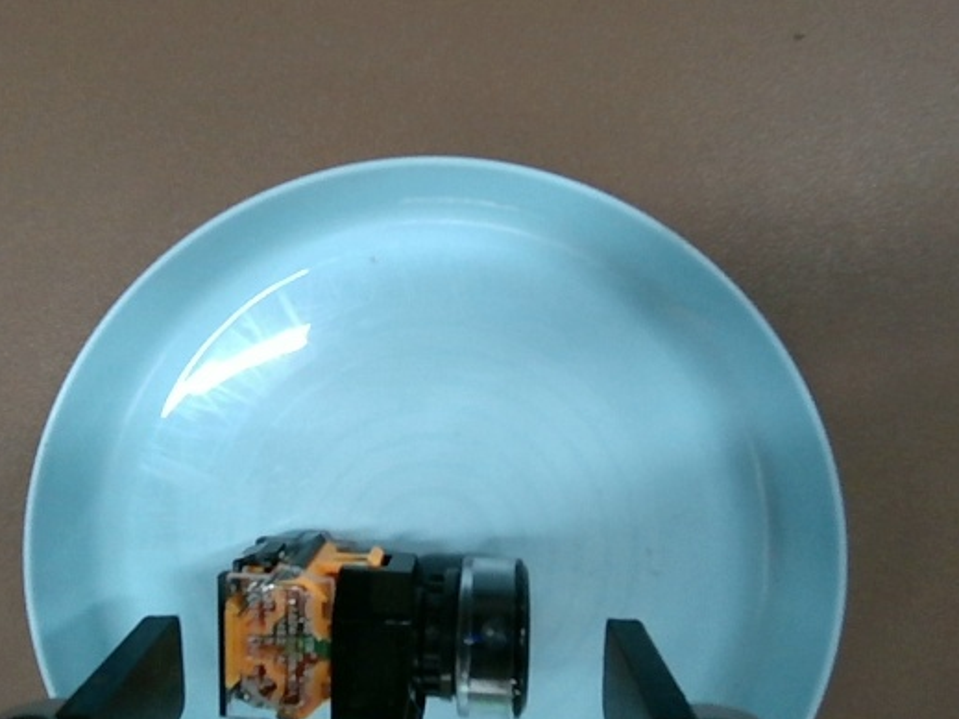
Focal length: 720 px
How far should the fingers shift up or down, in the wrist frame, to be in line with the blue plate @ (409, 353)? (in cm)
Go 7.0 centimeters up.
Distance the end effector must still advance to draw even with the blue plate @ (409, 353)? (in cm)
Roughly 1.4 centimeters.
what's the side-to-side gap from the fingers to the blue plate @ (409, 353)
(in cm)
Something like 0.3 centimeters right.
